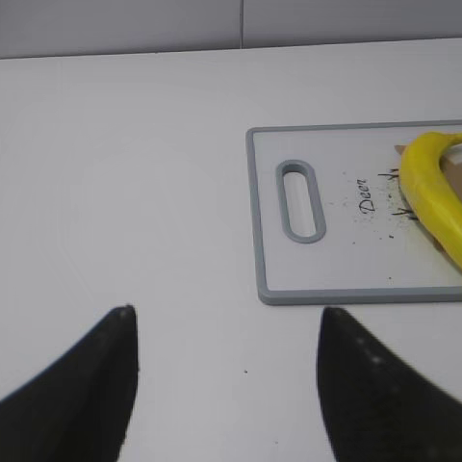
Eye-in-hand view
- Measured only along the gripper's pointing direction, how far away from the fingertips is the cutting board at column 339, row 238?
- 30.0 centimeters
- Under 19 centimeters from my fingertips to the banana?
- Nope
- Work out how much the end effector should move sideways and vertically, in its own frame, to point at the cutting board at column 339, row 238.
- Right by 10.6 centimeters, then down by 9.8 centimeters
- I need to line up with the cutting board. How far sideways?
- Right by 10.6 centimeters
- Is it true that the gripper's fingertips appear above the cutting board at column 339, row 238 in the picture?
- Nope
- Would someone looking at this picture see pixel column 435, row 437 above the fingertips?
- Nope
